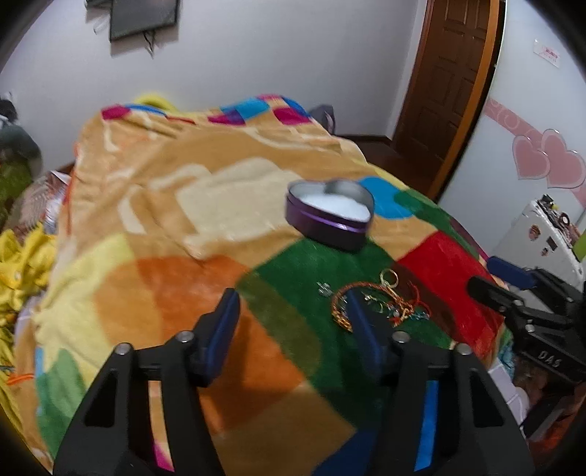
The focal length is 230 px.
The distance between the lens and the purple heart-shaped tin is 21.0cm.
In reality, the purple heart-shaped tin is 9.0cm wide.
